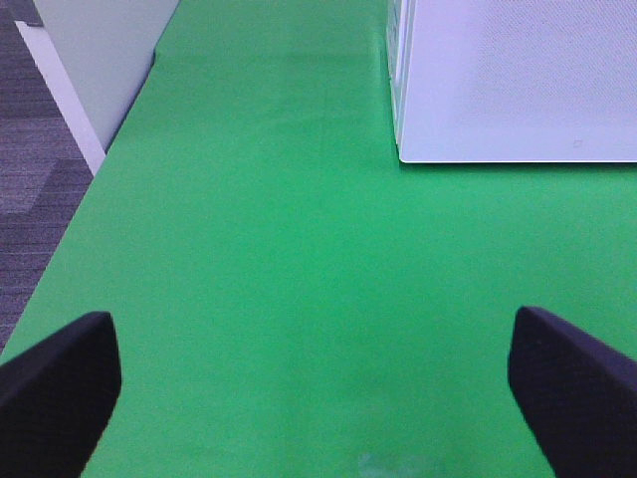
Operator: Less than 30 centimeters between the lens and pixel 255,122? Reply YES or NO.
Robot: NO.
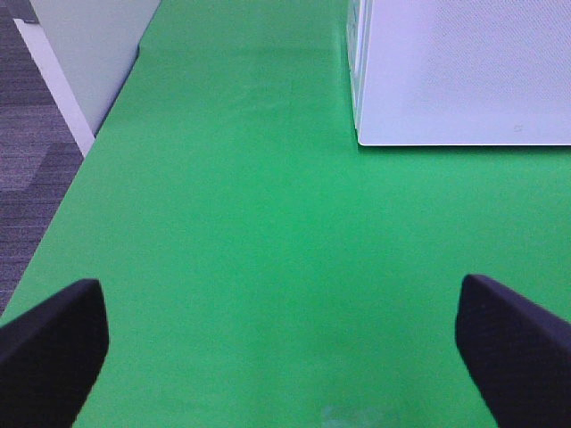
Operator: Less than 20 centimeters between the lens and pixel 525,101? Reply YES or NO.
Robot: NO.
